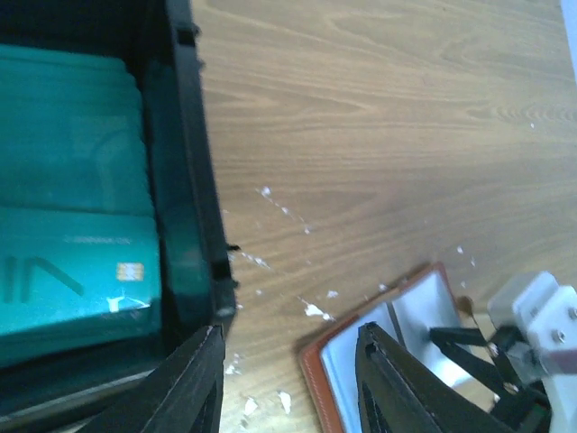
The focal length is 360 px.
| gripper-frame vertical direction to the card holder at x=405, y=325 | down |
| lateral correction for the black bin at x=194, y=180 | left |
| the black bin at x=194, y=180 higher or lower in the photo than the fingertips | higher |
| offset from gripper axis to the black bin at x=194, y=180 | 3.5 cm left, 2.9 cm up |
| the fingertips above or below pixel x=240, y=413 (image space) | above |
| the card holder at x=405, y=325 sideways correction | 9.0 cm right |
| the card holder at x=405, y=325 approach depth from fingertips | 14.0 cm |
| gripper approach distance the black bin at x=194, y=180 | 5.2 cm |
